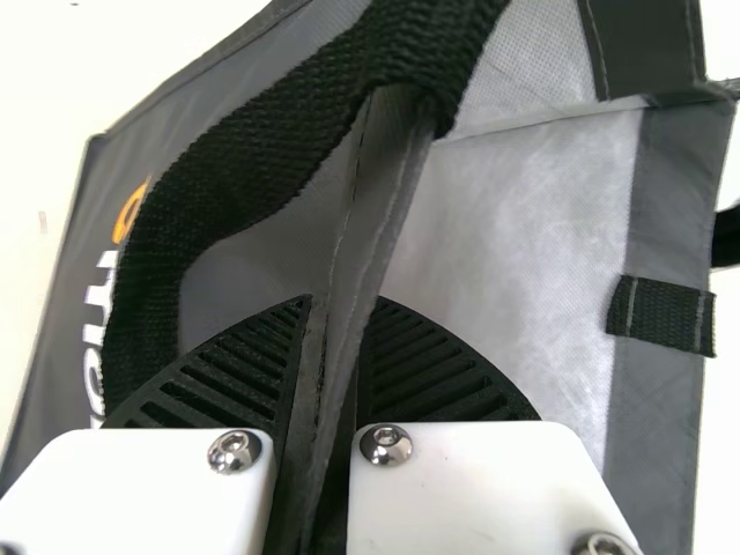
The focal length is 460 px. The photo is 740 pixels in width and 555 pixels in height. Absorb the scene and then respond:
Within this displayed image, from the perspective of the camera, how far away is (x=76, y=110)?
1.490 feet

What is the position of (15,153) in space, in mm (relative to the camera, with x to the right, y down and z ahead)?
(-331, -116, 419)

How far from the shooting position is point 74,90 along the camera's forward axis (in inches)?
18.02

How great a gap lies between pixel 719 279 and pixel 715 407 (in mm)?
91

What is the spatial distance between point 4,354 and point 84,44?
1.066ft

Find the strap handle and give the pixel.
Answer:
(152, 266)

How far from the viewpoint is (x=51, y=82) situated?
44.8 cm

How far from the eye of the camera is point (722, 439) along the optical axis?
1.043ft

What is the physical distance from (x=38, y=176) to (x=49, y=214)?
38mm

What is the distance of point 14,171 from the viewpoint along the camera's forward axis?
0.416m

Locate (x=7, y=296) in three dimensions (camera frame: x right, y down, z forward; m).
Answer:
(-0.316, 0.017, 0.390)

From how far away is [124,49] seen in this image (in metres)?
0.492

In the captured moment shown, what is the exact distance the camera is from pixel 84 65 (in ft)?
1.536

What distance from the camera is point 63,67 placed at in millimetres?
457
